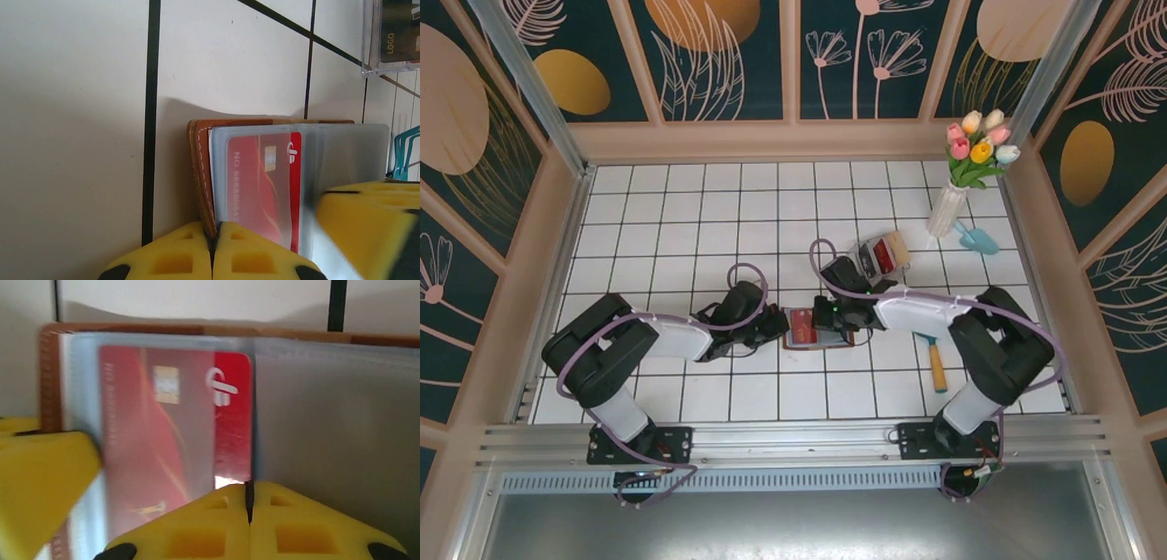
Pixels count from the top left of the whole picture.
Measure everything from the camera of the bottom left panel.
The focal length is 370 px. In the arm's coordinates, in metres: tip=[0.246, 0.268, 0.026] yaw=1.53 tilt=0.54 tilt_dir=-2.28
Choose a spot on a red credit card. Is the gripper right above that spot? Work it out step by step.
Red credit card: pixel (176, 429)
Going straight down, the gripper lands at: (266, 486)
Error right in the image ≈ -0.027 m
Error up in the image ≈ 0.014 m
Image right, in the arm's axes = (cos(yaw), sin(yaw)) = (cos(1.53), sin(1.53)) = (0.041, 0.999)
Image up, in the arm's axes = (-sin(yaw), cos(yaw)) = (-0.999, 0.041)
Move = error right × image right + error up × image up = -0.027 × (0.041, 0.999) + 0.014 × (-0.999, 0.041) = (-0.015, -0.026) m
Target = tip + move = (0.246, 0.268) + (-0.015, -0.026) = (0.231, 0.242) m
Length of the move = √((-0.015)² + (-0.026)²) = 0.030 m
Lined up (within 0.02 m)? 0.030 ≥ 0.02, so no
